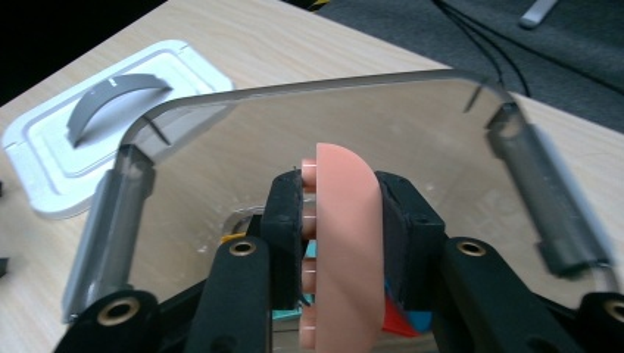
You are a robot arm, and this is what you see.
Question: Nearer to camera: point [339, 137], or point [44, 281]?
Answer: point [339, 137]

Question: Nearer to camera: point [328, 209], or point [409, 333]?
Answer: point [328, 209]

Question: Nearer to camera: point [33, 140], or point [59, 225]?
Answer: point [59, 225]

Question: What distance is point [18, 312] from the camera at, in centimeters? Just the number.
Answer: 27.0

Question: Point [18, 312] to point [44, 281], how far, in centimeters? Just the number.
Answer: 2.7

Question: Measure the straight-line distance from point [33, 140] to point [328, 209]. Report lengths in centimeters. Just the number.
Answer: 42.3

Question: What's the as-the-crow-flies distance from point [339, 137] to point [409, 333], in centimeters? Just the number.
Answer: 14.3

